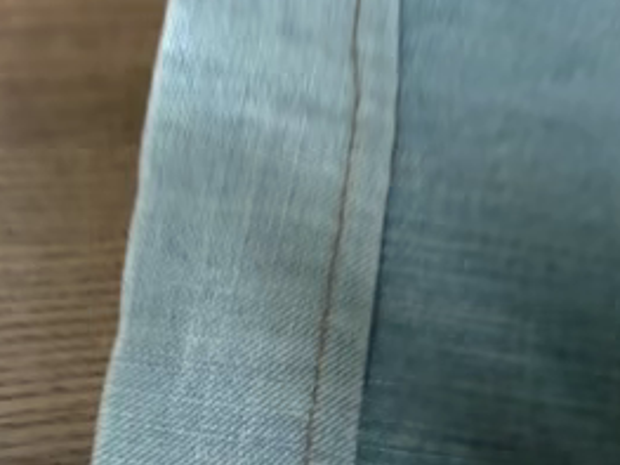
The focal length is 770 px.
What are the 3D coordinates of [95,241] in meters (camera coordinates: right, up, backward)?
(-0.034, -0.002, -0.123)

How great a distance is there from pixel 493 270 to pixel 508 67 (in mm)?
36

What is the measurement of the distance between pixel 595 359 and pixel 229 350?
0.198 ft

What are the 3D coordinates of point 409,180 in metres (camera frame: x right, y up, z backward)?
(0.016, 0.008, -0.124)

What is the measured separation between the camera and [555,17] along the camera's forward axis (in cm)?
13.8

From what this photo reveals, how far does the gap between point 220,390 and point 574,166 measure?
0.235ft

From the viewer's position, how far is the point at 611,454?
0.121 meters

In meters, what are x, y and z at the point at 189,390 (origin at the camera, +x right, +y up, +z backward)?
(-0.017, -0.023, -0.108)

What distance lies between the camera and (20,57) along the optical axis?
0.406 ft

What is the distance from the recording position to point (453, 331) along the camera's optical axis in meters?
0.120

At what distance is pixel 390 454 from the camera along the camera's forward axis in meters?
0.113

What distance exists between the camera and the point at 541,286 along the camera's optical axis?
0.125 metres

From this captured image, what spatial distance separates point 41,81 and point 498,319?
8.3 centimetres

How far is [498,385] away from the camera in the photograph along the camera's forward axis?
0.393ft

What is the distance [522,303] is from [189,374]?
0.179 ft

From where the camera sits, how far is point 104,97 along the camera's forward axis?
0.413ft

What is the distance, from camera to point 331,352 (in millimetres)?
115

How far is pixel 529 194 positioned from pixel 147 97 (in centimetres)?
6.6
